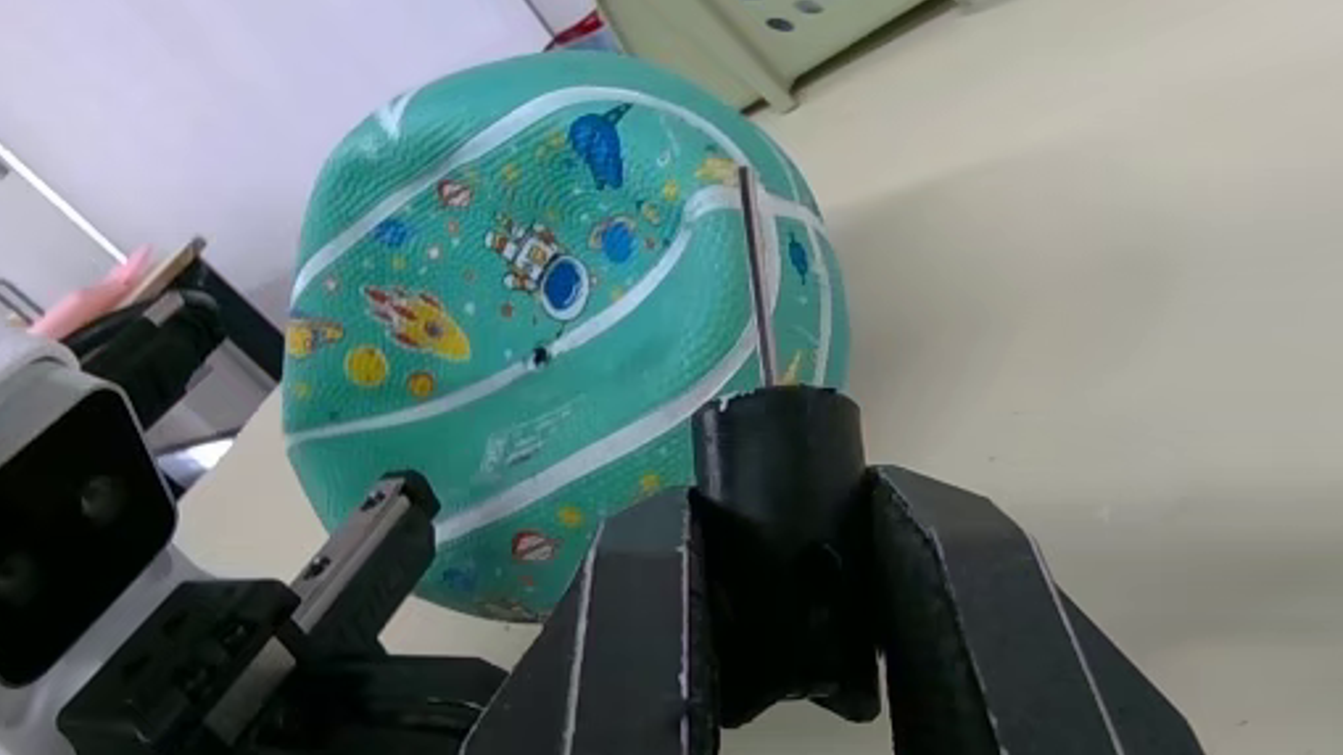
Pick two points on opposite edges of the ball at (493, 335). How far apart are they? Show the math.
True span ~ 16.1 cm
Opposite edges: (304, 484), (758, 130)
Span in the image = sqrt((758 - 304)**2 + (484 - 130)**2) = 576 px
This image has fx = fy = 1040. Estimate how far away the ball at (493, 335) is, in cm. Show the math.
Depth = focal length * true span / span in the image = 1040 * 16.1 / 576 = 29.1 cm
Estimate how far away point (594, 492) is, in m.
0.24
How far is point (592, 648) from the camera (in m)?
0.07
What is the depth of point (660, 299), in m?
0.24
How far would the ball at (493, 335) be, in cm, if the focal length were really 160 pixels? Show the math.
Depth = focal length * true span / span in the image = 160 * 16.1 / 576 = 4.5 cm
